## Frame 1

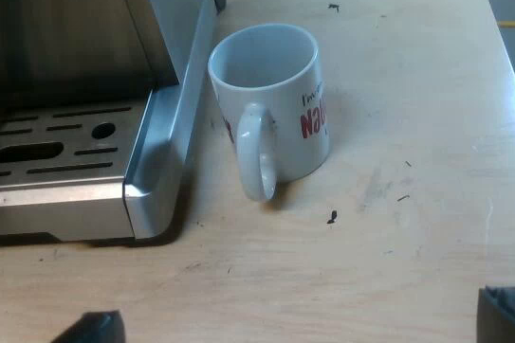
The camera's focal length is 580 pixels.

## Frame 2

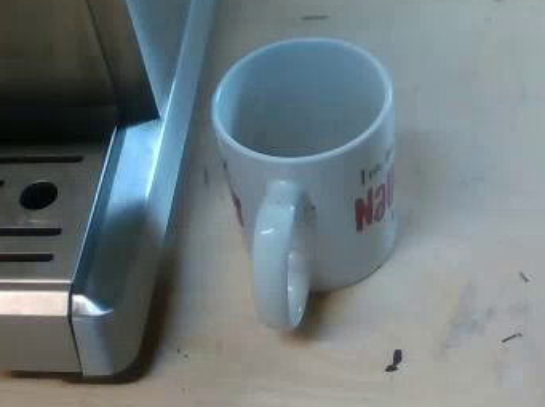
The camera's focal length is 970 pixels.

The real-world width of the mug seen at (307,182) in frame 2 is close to 7.7 cm.
